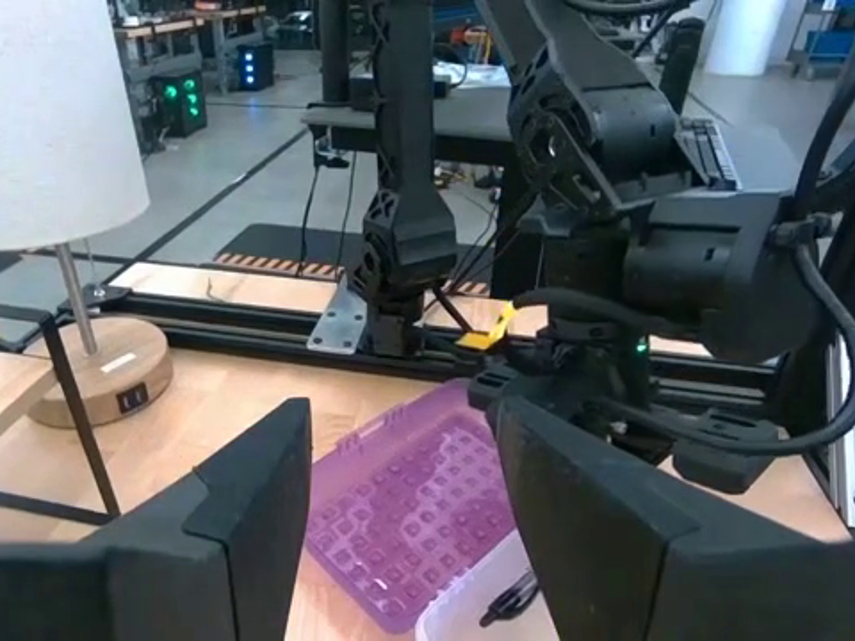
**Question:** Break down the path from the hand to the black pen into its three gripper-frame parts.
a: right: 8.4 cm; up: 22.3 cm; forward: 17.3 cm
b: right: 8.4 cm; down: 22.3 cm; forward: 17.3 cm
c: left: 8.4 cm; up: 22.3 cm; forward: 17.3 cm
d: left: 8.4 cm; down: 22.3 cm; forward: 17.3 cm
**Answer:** b

